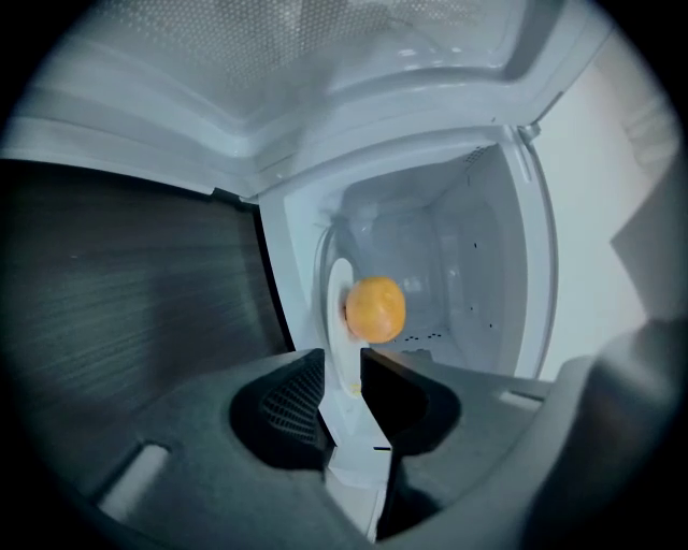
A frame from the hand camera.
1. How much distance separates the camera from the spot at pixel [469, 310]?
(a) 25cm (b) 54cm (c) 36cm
a
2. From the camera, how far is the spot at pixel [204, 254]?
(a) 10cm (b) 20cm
a
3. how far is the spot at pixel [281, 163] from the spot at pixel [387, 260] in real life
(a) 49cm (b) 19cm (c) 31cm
c
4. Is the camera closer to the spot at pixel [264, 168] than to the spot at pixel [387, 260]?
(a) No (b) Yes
b
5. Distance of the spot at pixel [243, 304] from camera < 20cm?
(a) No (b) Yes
b
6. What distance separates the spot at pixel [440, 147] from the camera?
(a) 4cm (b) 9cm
b
